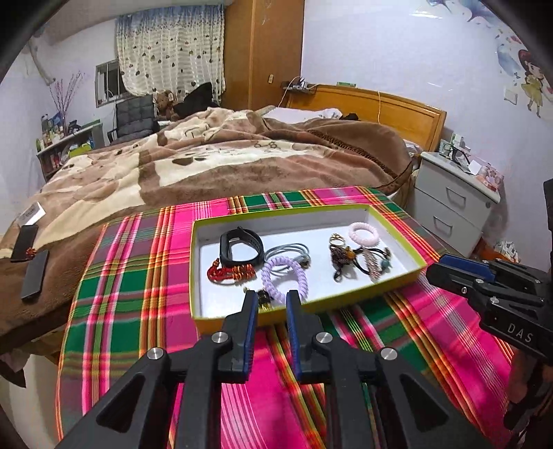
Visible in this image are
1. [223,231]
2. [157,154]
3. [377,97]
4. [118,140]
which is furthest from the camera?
[118,140]

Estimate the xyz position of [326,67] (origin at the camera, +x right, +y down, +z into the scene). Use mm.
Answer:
(462, -1534, 1358)

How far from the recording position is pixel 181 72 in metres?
1.673

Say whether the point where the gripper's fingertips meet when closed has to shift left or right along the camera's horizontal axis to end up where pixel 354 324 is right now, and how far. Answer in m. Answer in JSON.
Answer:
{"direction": "right", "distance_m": 0.084}

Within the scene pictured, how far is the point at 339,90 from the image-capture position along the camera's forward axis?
1.301m

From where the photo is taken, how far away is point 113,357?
142mm

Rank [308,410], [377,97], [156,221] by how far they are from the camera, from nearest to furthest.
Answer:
1. [308,410]
2. [156,221]
3. [377,97]

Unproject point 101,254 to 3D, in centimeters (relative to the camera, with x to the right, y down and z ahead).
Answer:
(-26.9, 2.0, 24.8)

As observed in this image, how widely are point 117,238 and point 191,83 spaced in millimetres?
2527

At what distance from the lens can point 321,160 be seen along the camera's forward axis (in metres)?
0.773

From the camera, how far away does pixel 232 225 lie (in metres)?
0.289

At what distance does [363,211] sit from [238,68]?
2125mm

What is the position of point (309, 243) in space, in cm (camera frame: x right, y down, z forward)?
(5.0, 0.3, 29.6)

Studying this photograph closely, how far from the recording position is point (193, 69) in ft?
5.663

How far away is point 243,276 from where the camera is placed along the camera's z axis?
23.7 centimetres

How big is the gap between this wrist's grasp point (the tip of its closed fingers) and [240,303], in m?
0.097

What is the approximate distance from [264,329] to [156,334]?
11.0 centimetres

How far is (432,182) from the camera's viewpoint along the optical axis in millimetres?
695

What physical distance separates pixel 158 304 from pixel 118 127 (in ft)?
8.093

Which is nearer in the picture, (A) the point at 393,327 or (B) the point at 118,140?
(A) the point at 393,327

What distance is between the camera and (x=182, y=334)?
0.180 meters

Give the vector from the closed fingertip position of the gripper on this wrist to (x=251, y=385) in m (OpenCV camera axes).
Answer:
(-0.019, 0.087, 0.018)

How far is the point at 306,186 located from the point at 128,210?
0.494 m

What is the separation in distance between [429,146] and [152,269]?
1362mm

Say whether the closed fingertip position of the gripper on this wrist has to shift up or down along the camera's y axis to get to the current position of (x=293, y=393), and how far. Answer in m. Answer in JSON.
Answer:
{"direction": "down", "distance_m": 0.093}

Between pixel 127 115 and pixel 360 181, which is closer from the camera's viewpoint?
pixel 360 181

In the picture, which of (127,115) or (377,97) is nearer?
(377,97)
